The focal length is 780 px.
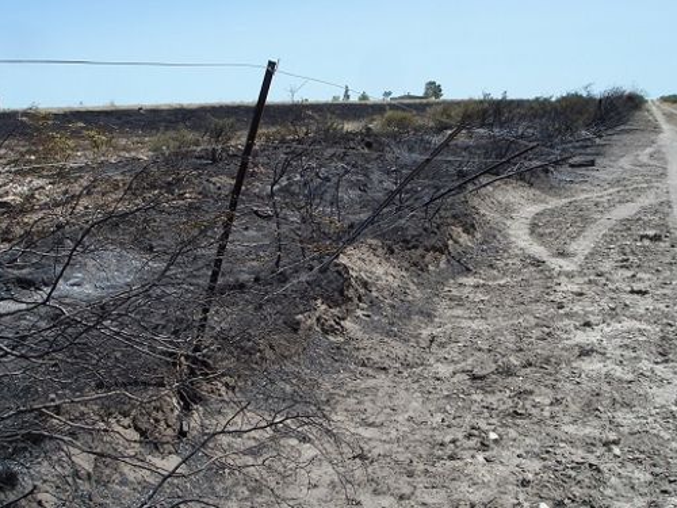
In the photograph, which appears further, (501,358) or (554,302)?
(554,302)

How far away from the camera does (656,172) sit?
2216cm

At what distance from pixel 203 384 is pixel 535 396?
10.2 ft

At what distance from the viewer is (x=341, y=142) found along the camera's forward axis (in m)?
18.4

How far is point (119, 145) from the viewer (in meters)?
22.4

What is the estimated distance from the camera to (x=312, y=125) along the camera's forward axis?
79.6ft

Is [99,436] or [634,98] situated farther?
[634,98]

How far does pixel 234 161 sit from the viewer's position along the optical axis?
46.9 ft

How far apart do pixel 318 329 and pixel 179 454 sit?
9.85 feet

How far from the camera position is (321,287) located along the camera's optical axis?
9.02m

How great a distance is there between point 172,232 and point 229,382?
3593 millimetres

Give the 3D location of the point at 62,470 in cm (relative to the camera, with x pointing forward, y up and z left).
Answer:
(453, -127, 162)

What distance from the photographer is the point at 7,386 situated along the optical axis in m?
4.21

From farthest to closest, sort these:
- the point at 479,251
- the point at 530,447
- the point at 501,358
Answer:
the point at 479,251
the point at 501,358
the point at 530,447

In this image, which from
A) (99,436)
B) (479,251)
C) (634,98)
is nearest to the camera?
(99,436)

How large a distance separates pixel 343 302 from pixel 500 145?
1213 cm

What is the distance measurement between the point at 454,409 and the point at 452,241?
6.12 m

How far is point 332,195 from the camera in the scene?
13.3 meters

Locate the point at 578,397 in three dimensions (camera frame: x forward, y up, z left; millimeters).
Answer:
(7011, -1294, -2167)

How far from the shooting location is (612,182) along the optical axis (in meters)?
20.6

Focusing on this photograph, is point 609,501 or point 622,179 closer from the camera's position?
point 609,501

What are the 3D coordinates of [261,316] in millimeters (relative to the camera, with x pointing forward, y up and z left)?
(6579, -529, 650)

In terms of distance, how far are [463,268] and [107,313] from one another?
8949 millimetres
